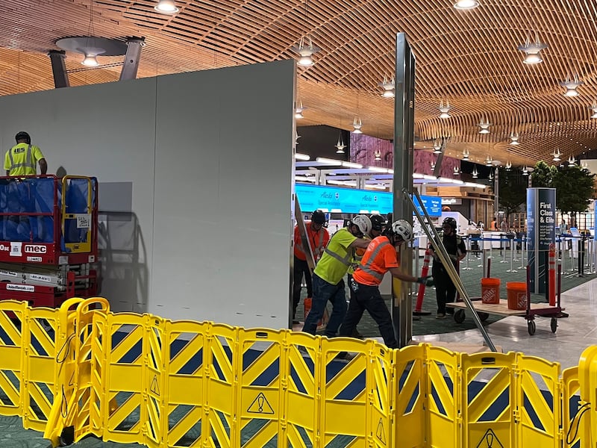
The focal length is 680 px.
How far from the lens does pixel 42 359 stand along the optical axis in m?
4.70

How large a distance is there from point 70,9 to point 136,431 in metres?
8.40

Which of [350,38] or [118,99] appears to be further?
[350,38]

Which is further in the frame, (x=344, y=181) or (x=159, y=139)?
(x=344, y=181)

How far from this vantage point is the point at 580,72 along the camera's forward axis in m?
15.7

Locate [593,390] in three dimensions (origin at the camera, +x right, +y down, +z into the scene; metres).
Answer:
(1.25, 0.70, 2.84)

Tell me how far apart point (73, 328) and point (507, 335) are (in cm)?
567

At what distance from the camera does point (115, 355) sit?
4.43m

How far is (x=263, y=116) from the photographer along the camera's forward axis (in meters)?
7.45

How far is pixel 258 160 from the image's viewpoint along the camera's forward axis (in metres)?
7.47

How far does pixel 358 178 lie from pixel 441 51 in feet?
29.7

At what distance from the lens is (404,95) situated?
22.2 feet

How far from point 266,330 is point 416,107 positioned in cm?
1722

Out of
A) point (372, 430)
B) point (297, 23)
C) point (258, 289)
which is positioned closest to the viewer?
point (372, 430)

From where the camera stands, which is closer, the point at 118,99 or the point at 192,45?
the point at 118,99

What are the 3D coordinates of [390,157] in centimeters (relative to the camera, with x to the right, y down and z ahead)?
(355, -257, 2610)

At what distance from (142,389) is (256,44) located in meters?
9.87

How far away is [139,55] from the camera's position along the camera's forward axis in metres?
12.9

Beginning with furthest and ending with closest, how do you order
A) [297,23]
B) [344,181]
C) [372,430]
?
[344,181]
[297,23]
[372,430]

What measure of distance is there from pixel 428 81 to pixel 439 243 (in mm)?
10396

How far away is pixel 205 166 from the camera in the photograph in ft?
26.1

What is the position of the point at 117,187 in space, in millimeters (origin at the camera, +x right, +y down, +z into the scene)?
(-2322, -465, 8761)

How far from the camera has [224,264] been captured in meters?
7.76
